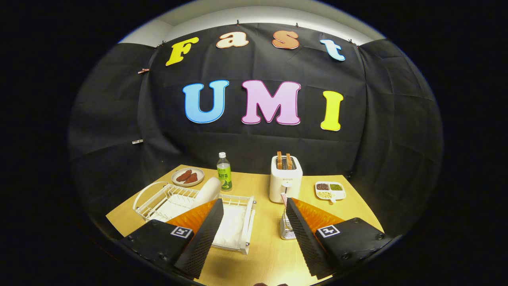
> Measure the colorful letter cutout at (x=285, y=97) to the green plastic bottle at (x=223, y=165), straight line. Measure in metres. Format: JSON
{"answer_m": 0.567}
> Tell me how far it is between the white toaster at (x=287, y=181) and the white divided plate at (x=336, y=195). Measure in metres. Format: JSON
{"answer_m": 0.279}
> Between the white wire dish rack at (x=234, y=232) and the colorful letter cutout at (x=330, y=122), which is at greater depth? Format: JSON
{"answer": "colorful letter cutout"}
